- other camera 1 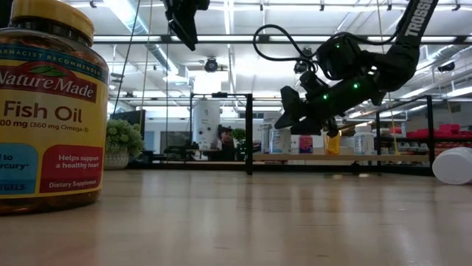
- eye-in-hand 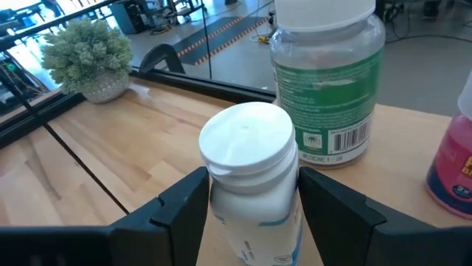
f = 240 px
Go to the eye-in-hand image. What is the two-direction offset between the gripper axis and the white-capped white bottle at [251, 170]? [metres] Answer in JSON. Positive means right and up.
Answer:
{"right_m": -0.004, "up_m": 0.014}
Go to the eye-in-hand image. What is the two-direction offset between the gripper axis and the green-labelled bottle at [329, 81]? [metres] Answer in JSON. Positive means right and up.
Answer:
{"right_m": 0.040, "up_m": 0.037}
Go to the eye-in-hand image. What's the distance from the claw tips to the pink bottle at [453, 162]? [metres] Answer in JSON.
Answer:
{"estimate_m": 0.103}
